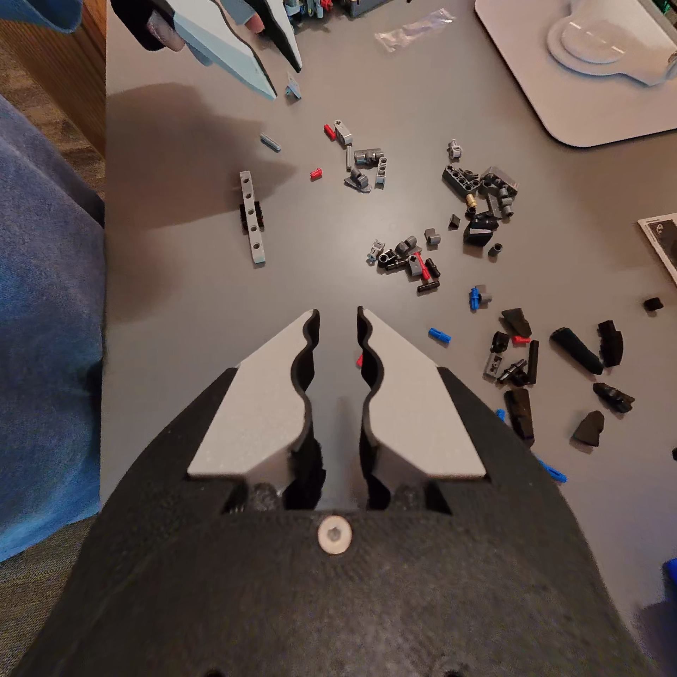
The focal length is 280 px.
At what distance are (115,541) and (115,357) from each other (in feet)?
0.63

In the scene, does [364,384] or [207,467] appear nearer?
[207,467]

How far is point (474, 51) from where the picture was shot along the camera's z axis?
288 millimetres

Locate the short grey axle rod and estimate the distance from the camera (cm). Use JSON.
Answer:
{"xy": [270, 142], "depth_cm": 25.1}

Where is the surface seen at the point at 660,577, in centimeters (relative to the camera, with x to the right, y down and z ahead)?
(18.5, 13.7, 16.3)

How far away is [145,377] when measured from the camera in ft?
0.65

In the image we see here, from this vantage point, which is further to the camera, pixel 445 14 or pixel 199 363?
pixel 445 14

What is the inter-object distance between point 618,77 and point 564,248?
0.20 m

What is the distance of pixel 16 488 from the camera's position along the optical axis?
15.4cm

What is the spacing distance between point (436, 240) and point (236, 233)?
16.0cm

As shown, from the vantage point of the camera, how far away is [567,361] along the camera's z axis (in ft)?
0.65

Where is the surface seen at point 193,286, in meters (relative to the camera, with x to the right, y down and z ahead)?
(-0.112, -0.040, 0.218)

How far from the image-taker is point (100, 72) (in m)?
0.57

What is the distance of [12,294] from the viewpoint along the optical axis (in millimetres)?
148

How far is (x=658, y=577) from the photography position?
163 millimetres

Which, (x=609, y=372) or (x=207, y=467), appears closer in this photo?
(x=207, y=467)

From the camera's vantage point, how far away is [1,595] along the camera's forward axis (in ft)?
3.21

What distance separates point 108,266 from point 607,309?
381 mm
